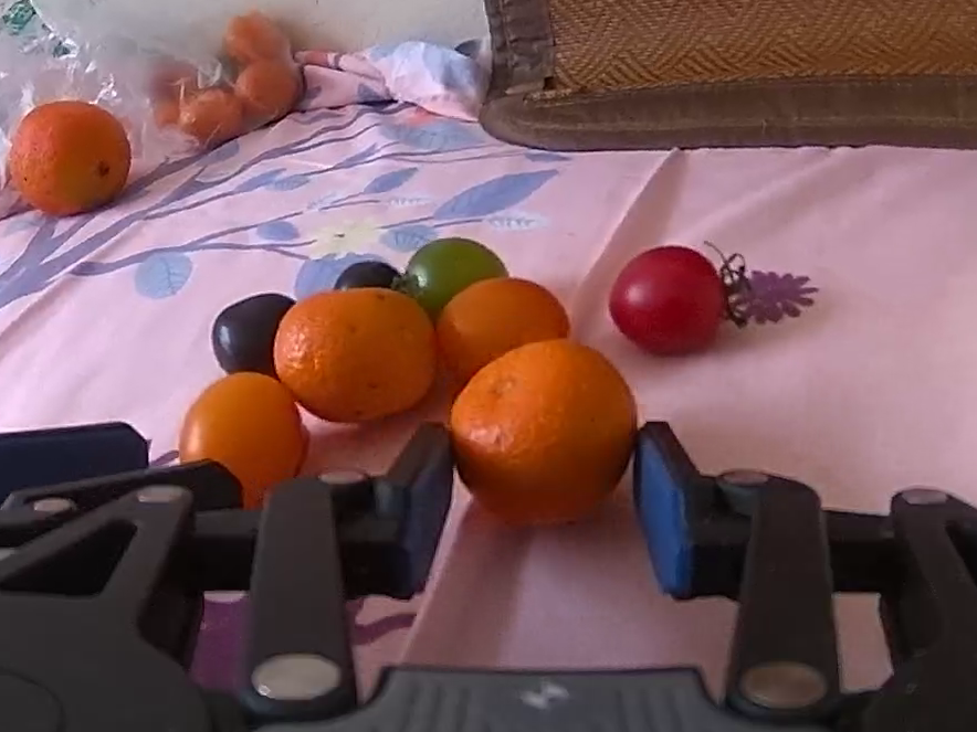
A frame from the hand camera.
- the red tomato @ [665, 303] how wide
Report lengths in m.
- 0.029 m
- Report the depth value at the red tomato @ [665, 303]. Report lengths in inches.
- 7.9 in
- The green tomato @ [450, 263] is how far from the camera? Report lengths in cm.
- 22.2 cm
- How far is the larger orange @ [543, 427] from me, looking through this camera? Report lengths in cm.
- 13.0 cm
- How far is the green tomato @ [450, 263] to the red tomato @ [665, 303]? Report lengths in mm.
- 60 mm
